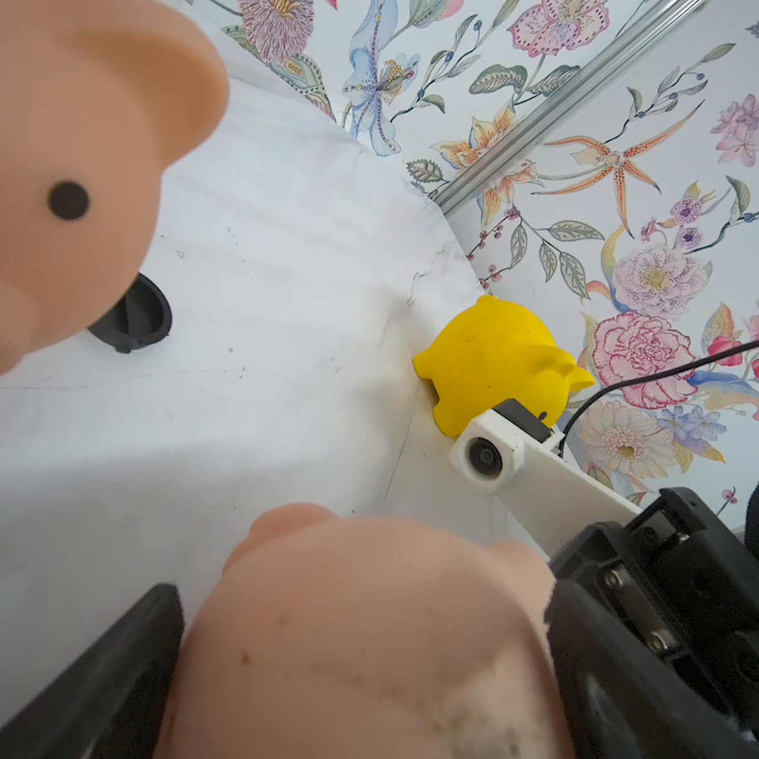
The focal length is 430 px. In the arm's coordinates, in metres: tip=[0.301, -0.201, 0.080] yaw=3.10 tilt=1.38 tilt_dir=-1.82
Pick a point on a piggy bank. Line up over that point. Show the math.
Piggy bank: pixel (365, 644)
Going straight down, the gripper lands at: (367, 610)
Gap right in the image ≈ -0.014 m
Gap up in the image ≈ -0.013 m
Image right, in the arm's axes = (cos(yaw), sin(yaw)) = (cos(3.10), sin(3.10)) = (-0.999, 0.042)
Image up, in the arm's axes = (-sin(yaw), cos(yaw)) = (-0.042, -0.999)
Move = gap right * image right + gap up * image up = -0.014 * (-0.999, 0.042) + (-0.013) * (-0.042, -0.999) = (0.015, 0.012) m
Target = tip + move = (0.301, -0.201) + (0.015, 0.012) = (0.316, -0.189) m
Distance to move = sqrt(0.015^2 + 0.012^2) = 0.019 m
Lined up already (within 0.02 m)? 0.019 < 0.02, so yes
